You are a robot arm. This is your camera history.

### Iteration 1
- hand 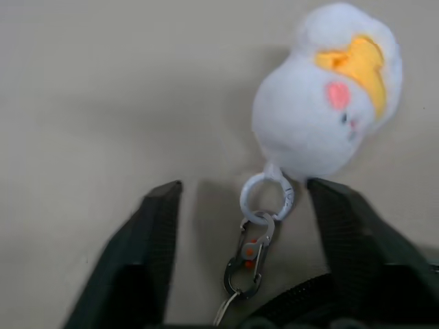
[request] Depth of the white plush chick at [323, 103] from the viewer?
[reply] 8.7 cm.

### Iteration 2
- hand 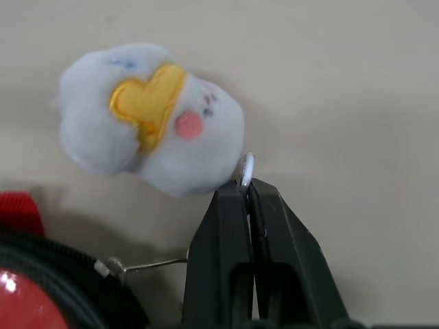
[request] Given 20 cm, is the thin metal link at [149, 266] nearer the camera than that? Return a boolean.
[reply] True
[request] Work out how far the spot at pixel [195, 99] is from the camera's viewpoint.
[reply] 8.7 cm.
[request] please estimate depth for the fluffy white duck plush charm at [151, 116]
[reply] 8.7 cm.
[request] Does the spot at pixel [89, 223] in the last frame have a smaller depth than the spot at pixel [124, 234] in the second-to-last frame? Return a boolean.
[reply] False
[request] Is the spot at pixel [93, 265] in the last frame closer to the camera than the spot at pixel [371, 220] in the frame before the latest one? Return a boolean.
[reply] False
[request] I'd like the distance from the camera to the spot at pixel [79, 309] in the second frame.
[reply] 8.8 cm.
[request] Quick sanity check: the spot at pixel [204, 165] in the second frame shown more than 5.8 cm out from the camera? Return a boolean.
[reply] True
